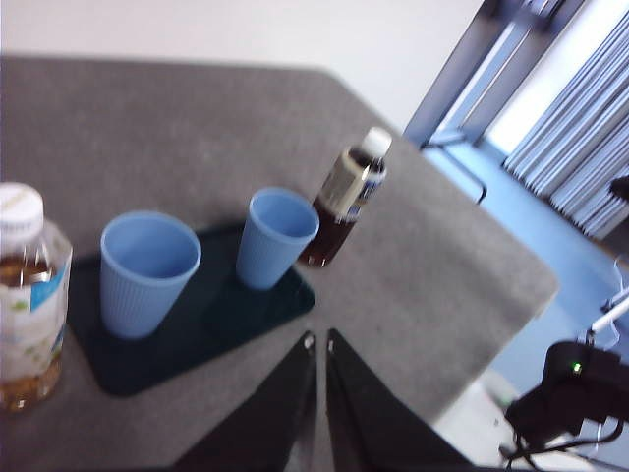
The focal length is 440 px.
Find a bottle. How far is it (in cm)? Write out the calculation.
Position in the image: (359, 171)
Edges: (324, 184), (361, 208)
Span in the image = sqrt((361 - 324)**2 + (208 - 184)**2) = 44 px
True span ~ 5.6 cm
Depth = focal length * true span / span in the image = 440 * 5.6 / 44 = 56.0 cm
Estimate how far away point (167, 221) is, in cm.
42.9
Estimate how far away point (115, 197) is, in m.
0.570
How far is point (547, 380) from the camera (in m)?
0.520
